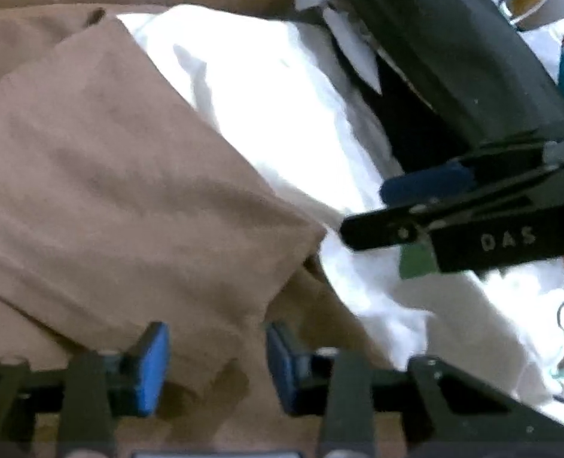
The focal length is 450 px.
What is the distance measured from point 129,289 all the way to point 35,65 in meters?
0.150

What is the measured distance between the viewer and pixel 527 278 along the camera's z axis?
33.1cm

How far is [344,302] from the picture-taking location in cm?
22.6

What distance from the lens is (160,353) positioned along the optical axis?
119mm

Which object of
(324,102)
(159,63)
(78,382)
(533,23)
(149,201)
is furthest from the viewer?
(533,23)

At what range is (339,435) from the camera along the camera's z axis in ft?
0.223

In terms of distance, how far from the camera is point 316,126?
0.330 meters

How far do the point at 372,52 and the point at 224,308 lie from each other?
0.908 ft

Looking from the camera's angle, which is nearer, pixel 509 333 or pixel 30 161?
pixel 30 161

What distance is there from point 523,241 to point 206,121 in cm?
19.1

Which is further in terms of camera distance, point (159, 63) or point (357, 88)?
point (357, 88)

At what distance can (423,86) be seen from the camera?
1.053 feet

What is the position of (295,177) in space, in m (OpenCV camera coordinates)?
(0.009, -0.032, 0.282)

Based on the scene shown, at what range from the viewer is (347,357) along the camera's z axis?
3.95 inches

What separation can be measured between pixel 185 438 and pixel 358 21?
347 mm

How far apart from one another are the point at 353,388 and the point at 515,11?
114.6 cm

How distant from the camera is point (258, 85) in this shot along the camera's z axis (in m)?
0.317

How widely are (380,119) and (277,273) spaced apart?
0.222 meters

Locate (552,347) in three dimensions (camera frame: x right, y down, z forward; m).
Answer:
(0.217, 0.092, 0.296)

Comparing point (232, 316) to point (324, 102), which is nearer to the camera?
point (232, 316)

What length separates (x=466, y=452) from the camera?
0.061 metres

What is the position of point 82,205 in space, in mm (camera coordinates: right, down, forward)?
(-96, -11, 199)

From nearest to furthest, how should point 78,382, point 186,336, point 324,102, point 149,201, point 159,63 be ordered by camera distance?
point 78,382
point 186,336
point 149,201
point 159,63
point 324,102
